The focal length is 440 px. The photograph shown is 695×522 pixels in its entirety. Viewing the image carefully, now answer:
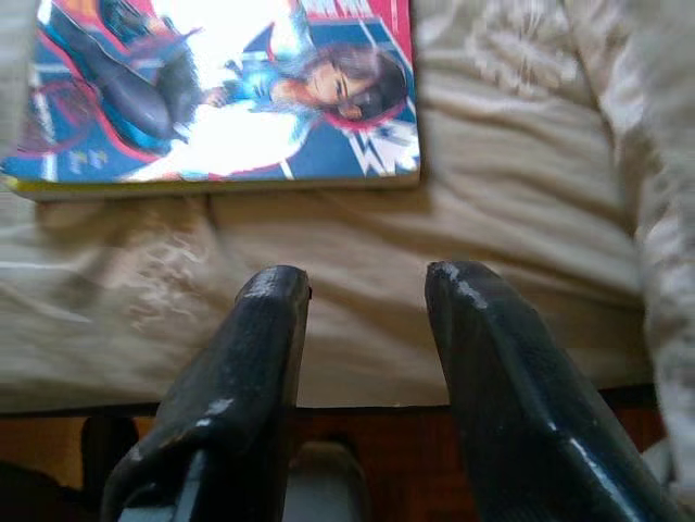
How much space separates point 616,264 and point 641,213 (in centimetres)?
2.5

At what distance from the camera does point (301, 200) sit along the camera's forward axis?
0.22m

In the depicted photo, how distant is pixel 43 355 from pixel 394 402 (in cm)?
18.6

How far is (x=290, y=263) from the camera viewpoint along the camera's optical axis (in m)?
0.22

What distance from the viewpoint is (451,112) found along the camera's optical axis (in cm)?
22.6

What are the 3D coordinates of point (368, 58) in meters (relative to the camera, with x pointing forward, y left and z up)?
(0.227, -0.013, 0.104)

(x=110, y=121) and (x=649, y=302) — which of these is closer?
(x=649, y=302)

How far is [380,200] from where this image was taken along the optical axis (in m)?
0.22

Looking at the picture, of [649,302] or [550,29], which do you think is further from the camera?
[550,29]

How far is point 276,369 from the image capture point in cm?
6.1

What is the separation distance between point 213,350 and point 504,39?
0.774 ft

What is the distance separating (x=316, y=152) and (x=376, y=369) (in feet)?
0.38

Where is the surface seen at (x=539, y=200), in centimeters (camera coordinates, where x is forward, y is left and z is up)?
(21.1, -9.5, 2.8)

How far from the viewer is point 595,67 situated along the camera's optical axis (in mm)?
210

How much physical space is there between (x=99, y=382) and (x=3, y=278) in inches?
2.82

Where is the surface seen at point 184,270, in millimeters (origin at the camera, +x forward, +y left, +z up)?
(221, 82, -7)

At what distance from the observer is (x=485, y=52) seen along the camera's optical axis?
230mm

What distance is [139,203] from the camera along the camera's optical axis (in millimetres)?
225

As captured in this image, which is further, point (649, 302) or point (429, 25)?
point (429, 25)

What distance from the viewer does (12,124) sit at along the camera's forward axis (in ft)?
0.76

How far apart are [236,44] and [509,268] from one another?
0.18 meters
